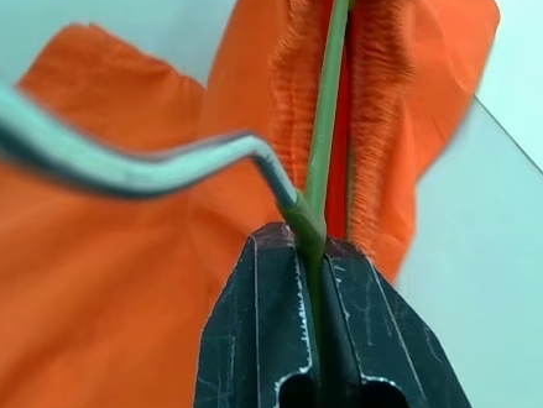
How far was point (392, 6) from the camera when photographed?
0.12m

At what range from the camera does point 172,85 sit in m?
0.27

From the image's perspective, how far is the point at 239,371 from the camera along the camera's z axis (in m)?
0.06

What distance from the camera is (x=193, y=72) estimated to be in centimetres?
29.5

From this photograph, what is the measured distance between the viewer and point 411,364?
6.1cm

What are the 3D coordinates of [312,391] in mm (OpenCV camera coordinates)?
(5, 23, 60)

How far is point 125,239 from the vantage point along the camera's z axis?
9.28 inches

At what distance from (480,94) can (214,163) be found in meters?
0.27

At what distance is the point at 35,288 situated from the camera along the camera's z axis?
219 millimetres

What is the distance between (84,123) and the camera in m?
0.26

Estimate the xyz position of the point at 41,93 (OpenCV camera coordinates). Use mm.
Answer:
(-128, -62, 268)

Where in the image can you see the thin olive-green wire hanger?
[324,114]

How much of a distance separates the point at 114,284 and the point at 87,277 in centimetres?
1.3

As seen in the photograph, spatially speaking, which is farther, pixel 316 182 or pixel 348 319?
pixel 316 182

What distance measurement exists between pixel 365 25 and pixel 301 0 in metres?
0.02

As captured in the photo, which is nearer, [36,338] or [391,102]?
[391,102]

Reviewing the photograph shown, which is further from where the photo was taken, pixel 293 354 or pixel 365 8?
pixel 365 8

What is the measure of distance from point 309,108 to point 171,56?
0.21 metres
